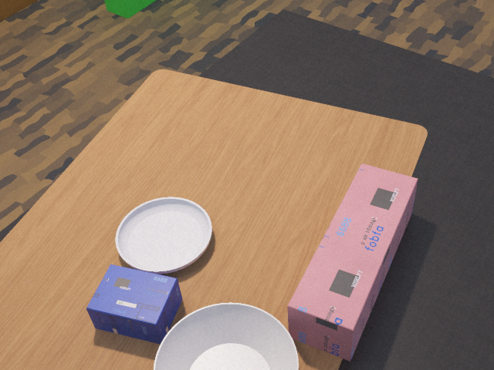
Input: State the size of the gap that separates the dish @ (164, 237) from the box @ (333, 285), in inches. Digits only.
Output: 5
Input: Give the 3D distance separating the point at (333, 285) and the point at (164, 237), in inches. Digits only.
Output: 9
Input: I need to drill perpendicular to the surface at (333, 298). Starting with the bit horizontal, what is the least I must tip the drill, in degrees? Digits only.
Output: 90
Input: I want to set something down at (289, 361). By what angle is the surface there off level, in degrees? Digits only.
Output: 57
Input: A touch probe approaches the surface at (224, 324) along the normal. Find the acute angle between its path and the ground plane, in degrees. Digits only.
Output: 37
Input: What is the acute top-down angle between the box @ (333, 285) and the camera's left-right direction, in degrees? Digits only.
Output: 64
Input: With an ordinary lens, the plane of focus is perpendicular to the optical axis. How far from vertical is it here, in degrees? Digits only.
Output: 46
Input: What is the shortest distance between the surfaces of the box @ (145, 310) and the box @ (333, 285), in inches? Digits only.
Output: 5
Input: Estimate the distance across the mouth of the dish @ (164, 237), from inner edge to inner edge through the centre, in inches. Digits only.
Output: 4
